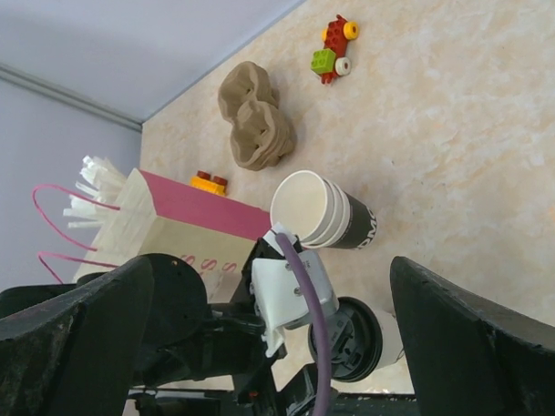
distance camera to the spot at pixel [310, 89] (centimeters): 70.9
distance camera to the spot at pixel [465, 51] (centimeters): 52.3
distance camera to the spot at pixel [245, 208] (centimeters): 61.3
